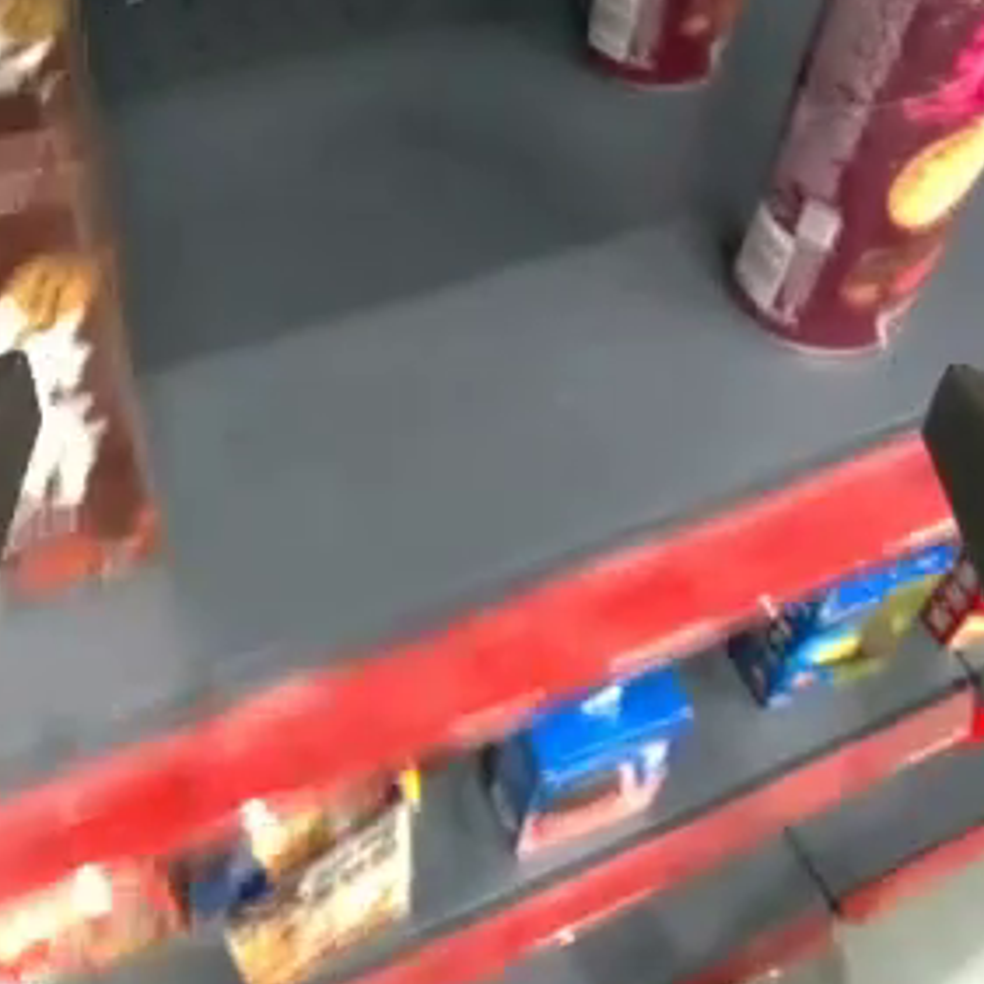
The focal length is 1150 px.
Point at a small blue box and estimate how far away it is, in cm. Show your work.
Position in the image: (576, 775)
Endpoints: (494, 805), (693, 718)
Size in pixels = sqrt((693 - 494)**2 + (805 - 718)**2) = 217 px
True size ~ 13.0 cm
Distance from the camera = focal length * true size / size in pixels = 1150 * 13.0 / 217 = 68.9 cm
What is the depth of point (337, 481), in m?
0.371
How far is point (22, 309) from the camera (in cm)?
25.9
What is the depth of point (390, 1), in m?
0.509
